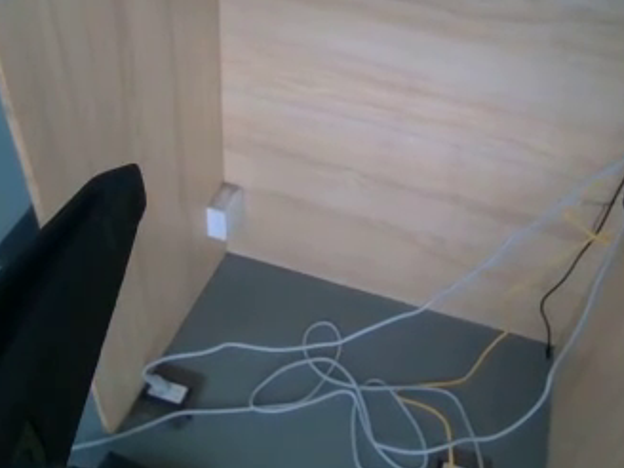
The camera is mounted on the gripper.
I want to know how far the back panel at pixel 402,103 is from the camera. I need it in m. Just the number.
1.03
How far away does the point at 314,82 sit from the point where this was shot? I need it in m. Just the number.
1.05
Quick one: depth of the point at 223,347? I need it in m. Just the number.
1.26
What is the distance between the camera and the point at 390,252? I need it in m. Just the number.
1.27
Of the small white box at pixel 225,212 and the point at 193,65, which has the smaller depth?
point at 193,65
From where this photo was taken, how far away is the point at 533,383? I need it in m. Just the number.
1.23
